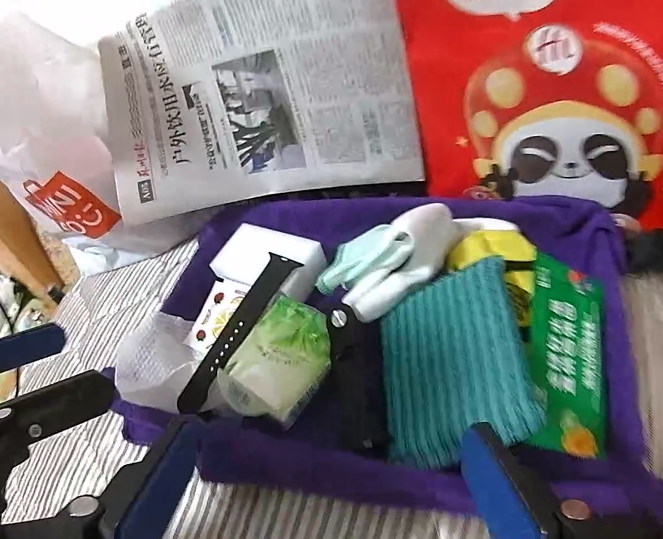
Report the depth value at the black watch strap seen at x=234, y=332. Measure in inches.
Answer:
10.8
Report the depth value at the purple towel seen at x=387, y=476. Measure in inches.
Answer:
7.0
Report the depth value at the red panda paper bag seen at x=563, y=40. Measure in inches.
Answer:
7.6
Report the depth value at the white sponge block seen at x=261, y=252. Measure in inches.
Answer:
12.4
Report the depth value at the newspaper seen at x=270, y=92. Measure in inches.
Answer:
11.7
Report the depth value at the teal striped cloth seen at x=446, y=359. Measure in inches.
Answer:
8.1
